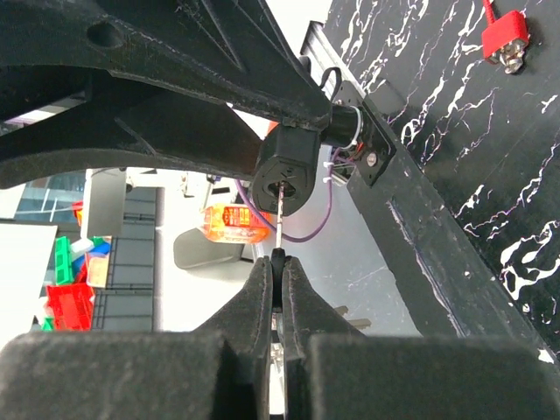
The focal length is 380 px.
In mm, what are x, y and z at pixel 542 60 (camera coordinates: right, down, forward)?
(220, -125, 313)

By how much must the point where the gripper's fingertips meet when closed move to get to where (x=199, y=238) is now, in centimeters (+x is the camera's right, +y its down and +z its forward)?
(-56.5, 18.5, 257.5)

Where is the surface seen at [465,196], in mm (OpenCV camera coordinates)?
(187, -14, 380)

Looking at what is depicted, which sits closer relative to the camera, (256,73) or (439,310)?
(256,73)

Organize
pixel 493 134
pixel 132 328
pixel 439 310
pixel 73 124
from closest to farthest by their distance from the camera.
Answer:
pixel 73 124 → pixel 493 134 → pixel 439 310 → pixel 132 328

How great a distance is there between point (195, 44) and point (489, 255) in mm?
328

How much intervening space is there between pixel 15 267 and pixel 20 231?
329 mm

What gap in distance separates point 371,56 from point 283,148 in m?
0.491

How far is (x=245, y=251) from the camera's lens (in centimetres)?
275.6

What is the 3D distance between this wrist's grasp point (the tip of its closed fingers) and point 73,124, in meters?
0.094

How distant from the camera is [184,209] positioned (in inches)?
117.44

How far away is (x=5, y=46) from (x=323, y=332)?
0.109m

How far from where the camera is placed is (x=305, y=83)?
0.465ft

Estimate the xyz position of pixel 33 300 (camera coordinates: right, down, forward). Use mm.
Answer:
(-1610, 592, 2471)

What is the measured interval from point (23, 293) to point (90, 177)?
79.80 inches

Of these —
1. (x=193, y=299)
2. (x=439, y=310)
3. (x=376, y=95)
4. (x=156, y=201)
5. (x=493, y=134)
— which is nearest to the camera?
(x=493, y=134)

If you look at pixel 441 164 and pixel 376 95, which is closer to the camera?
pixel 441 164

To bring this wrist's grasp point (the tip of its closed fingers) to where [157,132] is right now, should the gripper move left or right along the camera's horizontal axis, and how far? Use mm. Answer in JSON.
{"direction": "left", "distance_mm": 47}

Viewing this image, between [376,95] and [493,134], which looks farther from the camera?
[376,95]

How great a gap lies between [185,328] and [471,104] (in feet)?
7.522

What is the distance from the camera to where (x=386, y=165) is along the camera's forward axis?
0.510 metres

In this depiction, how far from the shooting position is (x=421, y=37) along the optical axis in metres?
0.459

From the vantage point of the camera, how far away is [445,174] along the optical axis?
0.406m

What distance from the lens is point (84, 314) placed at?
223.9cm

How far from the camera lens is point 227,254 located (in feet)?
8.768

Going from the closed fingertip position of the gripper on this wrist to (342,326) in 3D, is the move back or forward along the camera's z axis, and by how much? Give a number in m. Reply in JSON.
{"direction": "back", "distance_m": 0.069}

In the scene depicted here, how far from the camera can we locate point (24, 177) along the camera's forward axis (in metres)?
0.150
